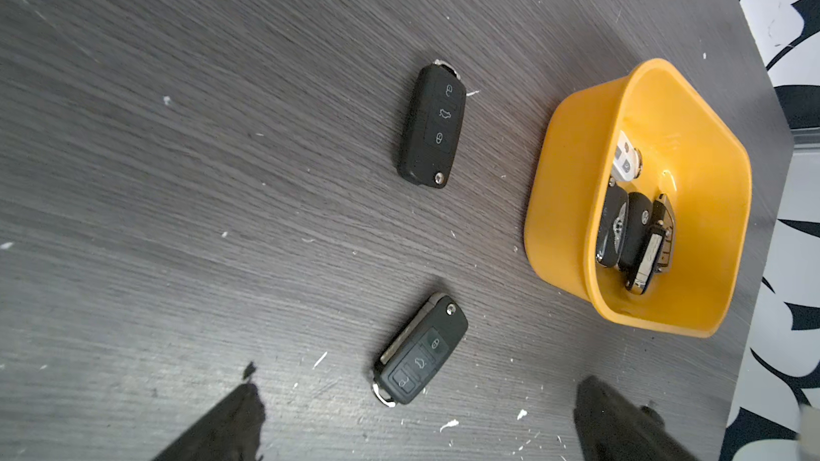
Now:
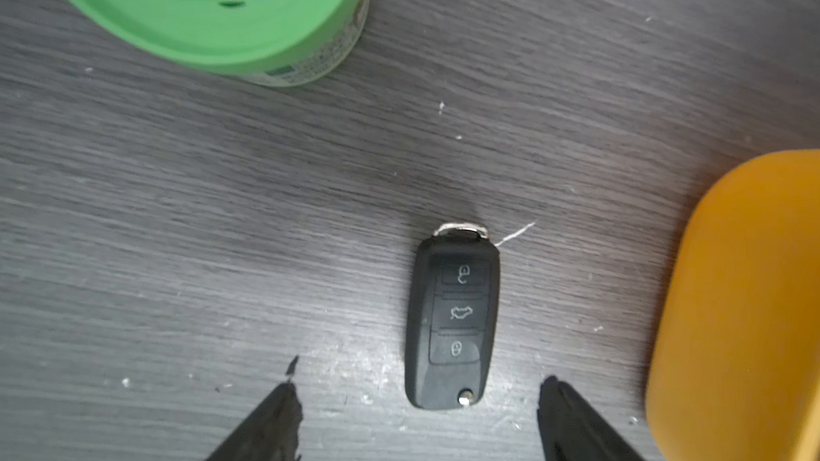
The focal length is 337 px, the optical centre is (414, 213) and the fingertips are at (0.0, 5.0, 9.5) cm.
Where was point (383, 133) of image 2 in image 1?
out of view
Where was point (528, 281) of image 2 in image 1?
[471, 129]
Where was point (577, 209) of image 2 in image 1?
[500, 92]
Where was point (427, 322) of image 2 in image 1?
[426, 112]
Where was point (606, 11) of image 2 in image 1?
out of view
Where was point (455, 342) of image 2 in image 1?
[439, 133]
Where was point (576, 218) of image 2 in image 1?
[499, 98]
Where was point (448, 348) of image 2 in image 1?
[435, 135]
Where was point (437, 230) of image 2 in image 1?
[433, 62]
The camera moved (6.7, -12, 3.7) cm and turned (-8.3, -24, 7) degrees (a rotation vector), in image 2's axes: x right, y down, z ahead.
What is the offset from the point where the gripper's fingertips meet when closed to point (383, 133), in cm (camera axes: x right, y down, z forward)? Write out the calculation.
Match in image 1: out of view, so can't triangulate
Depth by eye ~ 12.5 cm
Right of the camera ~ -1.2 cm
Down from the camera ~ -2.8 cm
Offset = (right, down, depth) - fingertips = (-1.2, -2.8, 12.5) - (0.0, 5.0, 9.5) = (-1.2, -7.8, 3.0) cm
Would closing now pinch that exact spot? no
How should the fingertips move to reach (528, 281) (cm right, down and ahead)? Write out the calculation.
Match in image 1: (471, 129)
Lens distortion: small
Without the rotation = (471, 129) rotated by (8.3, 24, -7) degrees = (628, 35)
Shift in y = 35 - 281 = -246 px
Pixels from centre = 35 - 213 = -178 px
Depth = (focal length * move down - pixels from centre * move ahead) / shift = (337 * (-12) - (-178) * 3.7) / (-246) = (-4044 - (-658.6)) / (-246) = -3385.4 / (-246) = 13.8 cm
Right of the camera ~ 4.6 cm
Down from the camera ~ 2.6 cm
Offset = (right, down, depth) - fingertips = (4.6, 2.6, 13.8) - (0.0, 5.0, 9.5) = (4.6, -2.4, 4.3) cm
Would closing now pinch that exact spot? no
